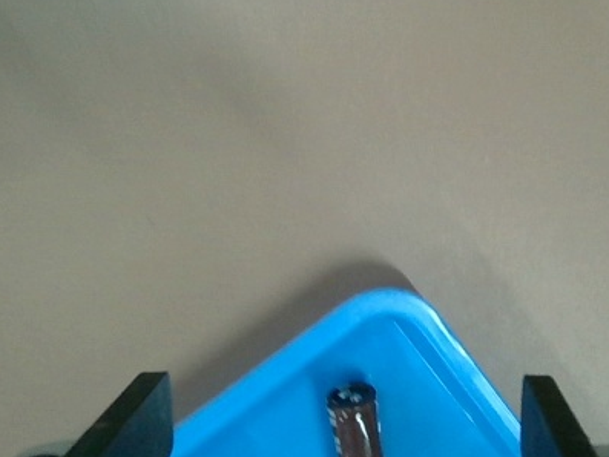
* **point (422, 29) depth:** 32.1 centimetres
* **Euclidean point (401, 266)–point (422, 29):** 13.6 centimetres
* **point (335, 103) to point (465, 69) straight line:** 7.7 centimetres
* **point-to-point distance point (233, 183)–point (395, 390):** 15.5 centimetres
